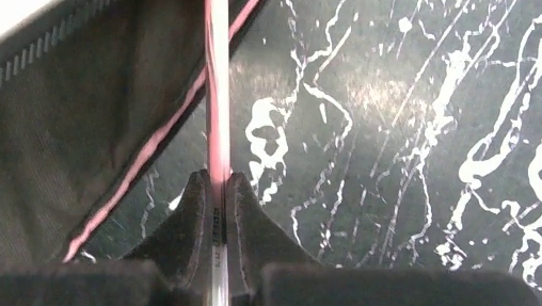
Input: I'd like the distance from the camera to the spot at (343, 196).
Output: approx. 0.297m
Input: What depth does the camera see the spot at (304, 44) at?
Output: approx. 0.254m
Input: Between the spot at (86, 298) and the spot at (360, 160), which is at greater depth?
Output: the spot at (360, 160)
